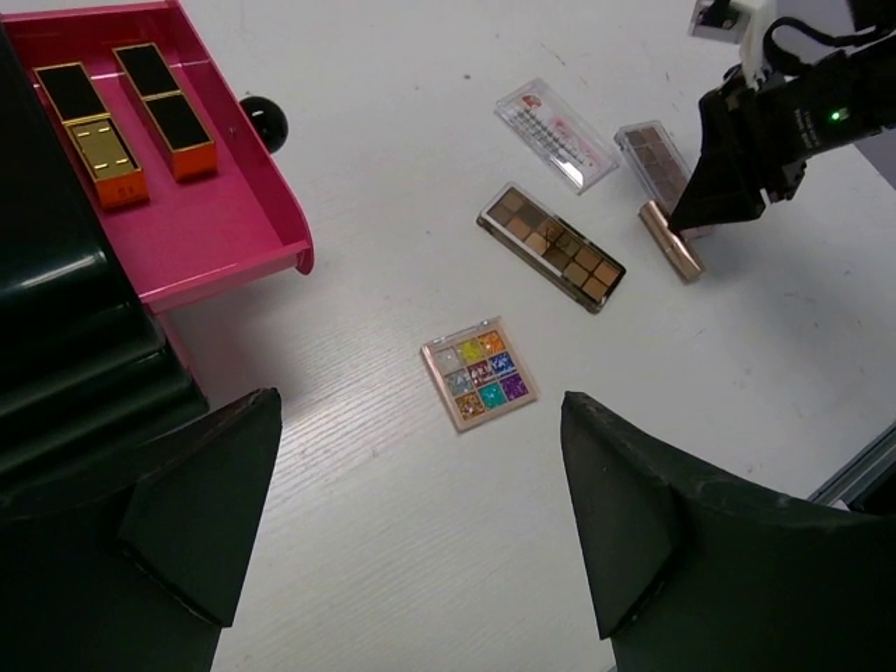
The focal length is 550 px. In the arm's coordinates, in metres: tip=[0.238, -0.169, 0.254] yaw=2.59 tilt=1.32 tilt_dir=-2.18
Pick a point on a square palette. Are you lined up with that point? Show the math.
Square palette: at (483, 381)
Going straight down, the gripper lands at: (348, 514)
Error right in the image ≈ 0.093 m
Error up in the image ≈ 0.098 m
Image right, in the arm's axes = (cos(yaw), sin(yaw)) = (cos(2.59), sin(2.59)) = (-0.852, 0.524)
Image up, in the arm's axes = (-sin(yaw), cos(yaw)) = (-0.524, -0.852)
Move = error right · image right + error up · image up = 0.093 · (-0.852, 0.524) + 0.098 · (-0.524, -0.852) = (-0.131, -0.035) m
Target = tip + move = (0.238, -0.169) + (-0.131, -0.035) = (0.107, -0.204) m
Distance to move = √((-0.131)² + (-0.035)²) = 0.136 m
Lined up (within 0.02 m)? 0.136 ≥ 0.02, so no
